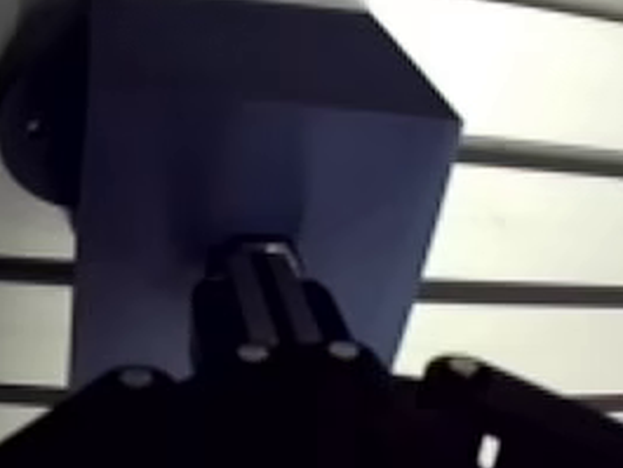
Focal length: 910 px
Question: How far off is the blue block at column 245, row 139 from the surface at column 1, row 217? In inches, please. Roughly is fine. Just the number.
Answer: 4

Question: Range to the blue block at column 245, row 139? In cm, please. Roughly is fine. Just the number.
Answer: 17

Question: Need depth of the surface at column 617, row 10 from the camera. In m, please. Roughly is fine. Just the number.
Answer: 0.26

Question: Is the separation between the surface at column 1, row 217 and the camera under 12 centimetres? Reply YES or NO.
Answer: NO.

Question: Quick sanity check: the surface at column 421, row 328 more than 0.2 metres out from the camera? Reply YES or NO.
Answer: YES.

